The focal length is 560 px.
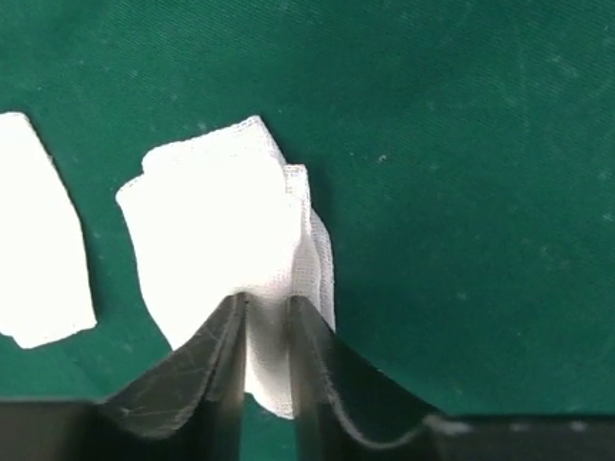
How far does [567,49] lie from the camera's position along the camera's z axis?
0.119 metres

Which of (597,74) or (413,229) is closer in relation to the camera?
(597,74)

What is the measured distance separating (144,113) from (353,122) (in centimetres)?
5.4

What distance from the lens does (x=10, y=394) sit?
0.644 feet

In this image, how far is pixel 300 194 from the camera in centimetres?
13.8

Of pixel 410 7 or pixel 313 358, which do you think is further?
pixel 410 7

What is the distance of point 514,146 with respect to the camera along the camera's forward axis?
12.9cm

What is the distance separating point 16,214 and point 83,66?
1.96 inches

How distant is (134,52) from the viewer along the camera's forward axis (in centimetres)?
13.9

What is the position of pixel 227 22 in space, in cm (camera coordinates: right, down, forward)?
(-1.9, -4.9, 13.2)

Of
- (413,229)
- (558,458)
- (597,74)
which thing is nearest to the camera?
(558,458)

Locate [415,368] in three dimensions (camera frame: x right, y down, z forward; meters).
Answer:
(0.029, 0.038, 0.154)

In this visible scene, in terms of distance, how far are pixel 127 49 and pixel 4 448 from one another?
0.126 metres

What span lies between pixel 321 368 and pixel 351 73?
0.229 ft

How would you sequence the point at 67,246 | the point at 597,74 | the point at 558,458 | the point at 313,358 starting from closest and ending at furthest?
the point at 558,458, the point at 313,358, the point at 597,74, the point at 67,246

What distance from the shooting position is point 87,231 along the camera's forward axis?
0.532 feet

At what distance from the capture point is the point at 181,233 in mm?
147

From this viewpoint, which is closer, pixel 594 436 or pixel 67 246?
pixel 594 436

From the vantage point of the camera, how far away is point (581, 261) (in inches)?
5.27

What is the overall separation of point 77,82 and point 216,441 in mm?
112

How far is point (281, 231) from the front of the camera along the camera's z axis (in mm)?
139

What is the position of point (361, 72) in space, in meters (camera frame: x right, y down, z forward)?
(0.012, -0.036, 0.130)

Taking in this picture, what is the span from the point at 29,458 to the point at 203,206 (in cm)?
11.5
